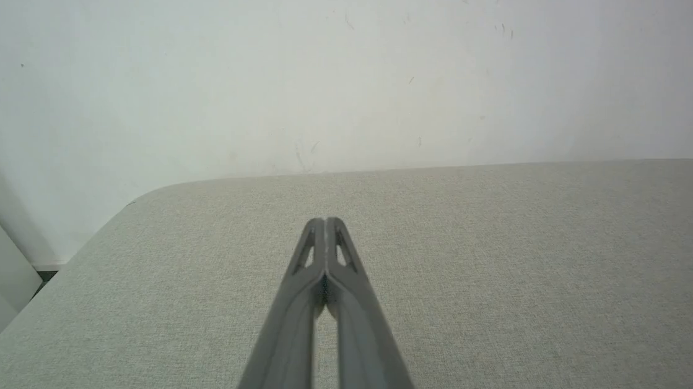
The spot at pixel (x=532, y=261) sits 29.6cm from the camera.
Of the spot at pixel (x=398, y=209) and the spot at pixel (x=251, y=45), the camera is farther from the spot at pixel (x=251, y=45).
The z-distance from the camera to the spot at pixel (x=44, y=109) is 58.7cm.
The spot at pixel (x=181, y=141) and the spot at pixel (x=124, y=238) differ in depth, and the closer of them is the spot at pixel (x=124, y=238).
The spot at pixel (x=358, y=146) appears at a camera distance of 65.7cm.
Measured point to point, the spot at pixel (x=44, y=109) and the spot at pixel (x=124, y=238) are 46.0cm apart.
